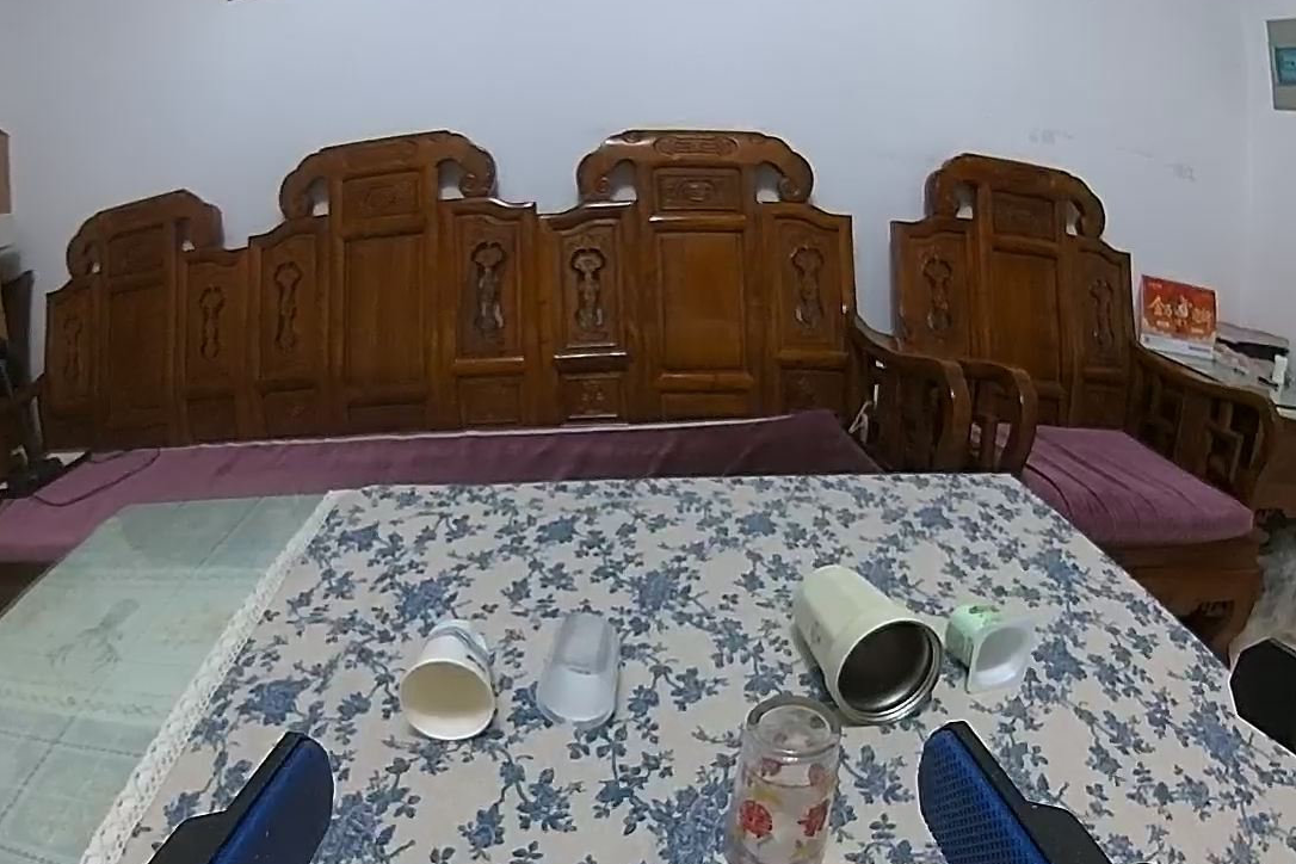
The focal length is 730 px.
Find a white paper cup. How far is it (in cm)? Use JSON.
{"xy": [446, 695], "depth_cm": 51.9}
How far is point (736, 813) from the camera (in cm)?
40.0
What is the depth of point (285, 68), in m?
1.377
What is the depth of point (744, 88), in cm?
144.1
